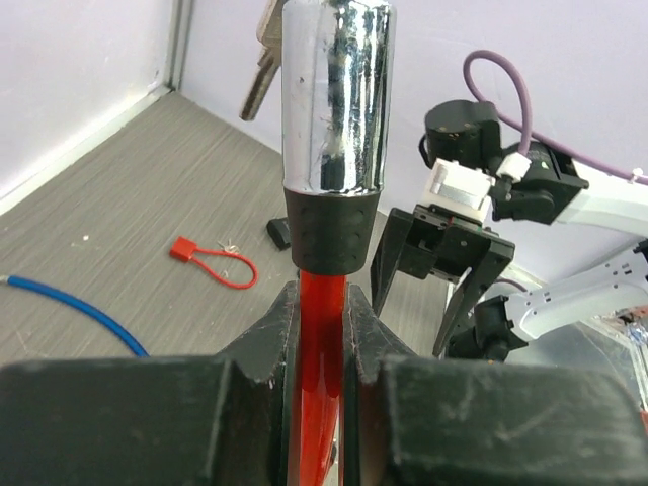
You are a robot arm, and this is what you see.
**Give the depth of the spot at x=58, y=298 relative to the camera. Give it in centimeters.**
51.7 centimeters

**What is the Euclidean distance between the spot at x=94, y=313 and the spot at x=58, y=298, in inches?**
2.0 inches

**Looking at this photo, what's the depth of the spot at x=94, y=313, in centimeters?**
52.1 centimeters

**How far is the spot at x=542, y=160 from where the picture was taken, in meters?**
0.398 meters

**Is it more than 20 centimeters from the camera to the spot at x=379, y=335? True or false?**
false

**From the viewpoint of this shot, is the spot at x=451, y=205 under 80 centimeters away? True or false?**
true

